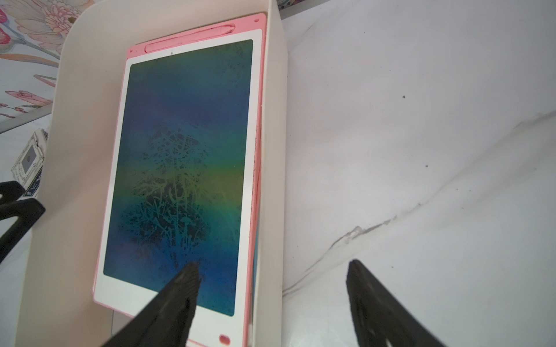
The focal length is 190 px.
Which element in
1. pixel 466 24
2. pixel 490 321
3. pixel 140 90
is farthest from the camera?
pixel 140 90

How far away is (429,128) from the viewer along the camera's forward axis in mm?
156

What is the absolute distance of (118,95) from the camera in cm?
26.0

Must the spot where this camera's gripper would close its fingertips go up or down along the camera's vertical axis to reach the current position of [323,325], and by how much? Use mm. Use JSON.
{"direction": "down", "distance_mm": 77}

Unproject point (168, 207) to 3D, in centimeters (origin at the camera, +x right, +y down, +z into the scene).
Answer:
(-10.2, 3.7, 19.2)

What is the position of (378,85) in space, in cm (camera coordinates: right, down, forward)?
(9.6, -6.8, 17.3)

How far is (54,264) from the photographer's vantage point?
7.95 inches

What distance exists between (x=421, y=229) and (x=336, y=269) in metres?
0.073

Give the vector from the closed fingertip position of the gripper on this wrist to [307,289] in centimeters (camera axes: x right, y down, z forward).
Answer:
(3.1, 5.2, 7.8)

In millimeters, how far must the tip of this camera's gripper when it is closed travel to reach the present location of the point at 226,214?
85

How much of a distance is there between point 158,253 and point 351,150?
0.670ft

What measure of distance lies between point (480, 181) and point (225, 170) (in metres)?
0.198

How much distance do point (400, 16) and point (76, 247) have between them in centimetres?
40.0

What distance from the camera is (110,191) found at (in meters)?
0.221

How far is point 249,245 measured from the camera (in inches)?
6.30

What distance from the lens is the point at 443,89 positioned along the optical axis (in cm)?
15.7

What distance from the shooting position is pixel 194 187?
18.4 centimetres

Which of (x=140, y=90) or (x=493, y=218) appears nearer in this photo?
(x=493, y=218)

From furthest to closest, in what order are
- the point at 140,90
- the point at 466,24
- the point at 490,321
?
the point at 140,90, the point at 466,24, the point at 490,321

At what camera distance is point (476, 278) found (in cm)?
13.8

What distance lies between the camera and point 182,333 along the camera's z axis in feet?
0.286

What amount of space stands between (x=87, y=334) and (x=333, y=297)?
0.282 m

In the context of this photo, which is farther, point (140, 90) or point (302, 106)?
point (140, 90)

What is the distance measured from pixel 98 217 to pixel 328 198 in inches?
10.67

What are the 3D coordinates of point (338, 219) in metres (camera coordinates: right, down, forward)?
(0.059, 0.043, 0.171)

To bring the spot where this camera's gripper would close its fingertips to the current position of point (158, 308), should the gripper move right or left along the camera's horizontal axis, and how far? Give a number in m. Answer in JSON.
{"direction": "left", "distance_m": 0.043}
